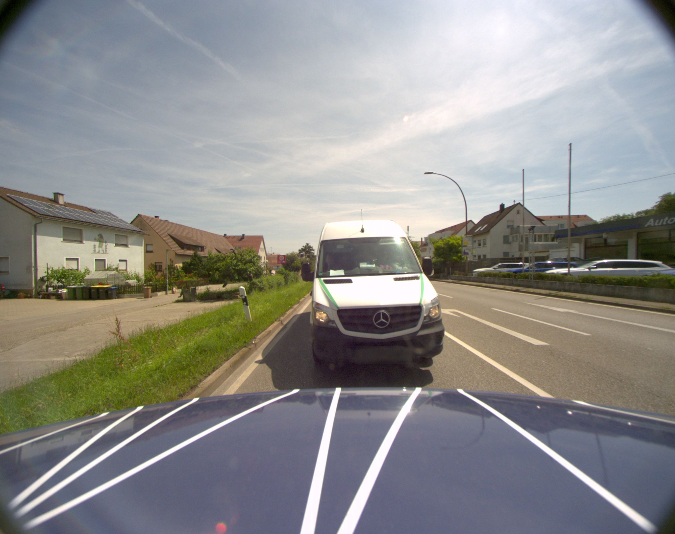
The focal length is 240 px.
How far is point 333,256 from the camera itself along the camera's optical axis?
4.41 meters

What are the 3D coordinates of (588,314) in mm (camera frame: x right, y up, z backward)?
(7824, -1392, -7429)

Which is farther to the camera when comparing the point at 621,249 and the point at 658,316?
the point at 621,249

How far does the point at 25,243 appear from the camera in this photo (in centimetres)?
1894

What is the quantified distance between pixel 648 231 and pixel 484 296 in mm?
16086

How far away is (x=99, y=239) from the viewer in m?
24.1

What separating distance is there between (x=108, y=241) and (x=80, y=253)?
9.86 feet

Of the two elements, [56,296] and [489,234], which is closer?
[56,296]

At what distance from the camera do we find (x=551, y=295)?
36.6ft

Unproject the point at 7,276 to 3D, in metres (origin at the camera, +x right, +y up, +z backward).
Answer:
(-26.59, -0.56, -19.00)

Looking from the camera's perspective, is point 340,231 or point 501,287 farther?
point 501,287

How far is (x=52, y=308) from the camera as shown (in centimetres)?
1536

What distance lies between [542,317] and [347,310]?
7.03m

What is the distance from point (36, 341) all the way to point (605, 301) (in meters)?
20.4

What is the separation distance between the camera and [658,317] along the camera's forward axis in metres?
6.73

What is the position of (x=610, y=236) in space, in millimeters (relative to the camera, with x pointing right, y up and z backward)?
(20876, 2556, -18193)

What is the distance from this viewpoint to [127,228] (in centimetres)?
2715

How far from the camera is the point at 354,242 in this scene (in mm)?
4440

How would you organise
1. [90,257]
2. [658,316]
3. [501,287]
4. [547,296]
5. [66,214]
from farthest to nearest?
[90,257], [66,214], [501,287], [547,296], [658,316]

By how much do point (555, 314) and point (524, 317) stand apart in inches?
44.9

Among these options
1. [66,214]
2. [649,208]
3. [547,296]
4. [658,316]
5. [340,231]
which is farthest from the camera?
[649,208]

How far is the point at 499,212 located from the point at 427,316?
52256 millimetres

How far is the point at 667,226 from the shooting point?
47.8 ft
